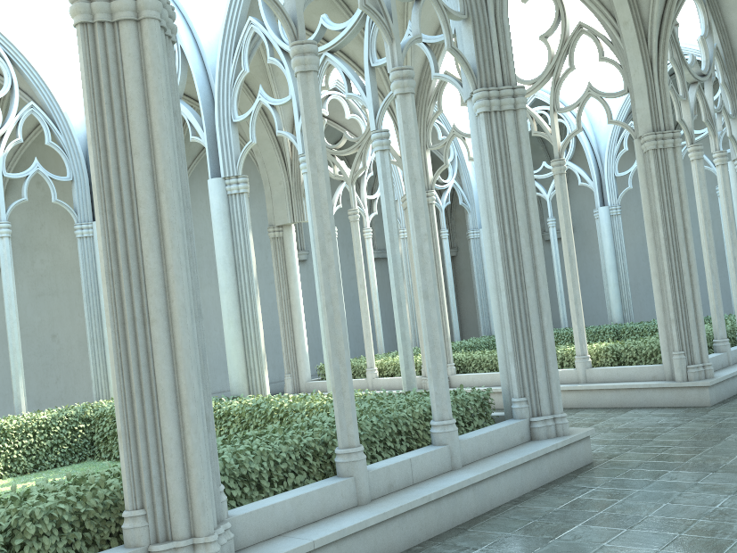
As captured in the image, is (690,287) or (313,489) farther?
(690,287)

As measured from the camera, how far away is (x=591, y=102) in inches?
905

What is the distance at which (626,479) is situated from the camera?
7553 millimetres

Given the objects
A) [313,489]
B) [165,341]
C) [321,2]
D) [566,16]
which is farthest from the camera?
[321,2]

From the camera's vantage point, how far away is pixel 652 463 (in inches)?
320

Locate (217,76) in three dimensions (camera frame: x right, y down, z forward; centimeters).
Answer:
(-217, -288, 1140)

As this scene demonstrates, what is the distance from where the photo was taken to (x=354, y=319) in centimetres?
2532

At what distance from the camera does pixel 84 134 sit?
14.6 metres

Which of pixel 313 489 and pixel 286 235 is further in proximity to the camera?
pixel 286 235

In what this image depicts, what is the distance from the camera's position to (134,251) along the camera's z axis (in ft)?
16.0

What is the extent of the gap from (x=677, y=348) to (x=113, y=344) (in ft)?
30.4

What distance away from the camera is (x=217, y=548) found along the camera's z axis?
15.7 feet

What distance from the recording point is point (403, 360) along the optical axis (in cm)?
953

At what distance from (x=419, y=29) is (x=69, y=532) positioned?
5.48m

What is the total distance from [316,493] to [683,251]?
26.6ft

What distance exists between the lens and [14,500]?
5.12 m

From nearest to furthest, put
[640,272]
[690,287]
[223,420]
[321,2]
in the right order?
[223,420] → [690,287] → [321,2] → [640,272]

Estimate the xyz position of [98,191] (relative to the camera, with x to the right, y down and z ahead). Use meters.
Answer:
(-1.67, -0.52, 4.85)

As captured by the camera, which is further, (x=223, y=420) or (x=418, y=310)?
(x=418, y=310)

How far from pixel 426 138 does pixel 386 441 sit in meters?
8.87

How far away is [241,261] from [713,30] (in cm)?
1016

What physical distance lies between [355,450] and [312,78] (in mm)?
2974

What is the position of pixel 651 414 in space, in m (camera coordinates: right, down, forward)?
(4.01, 1.95, 11.27)
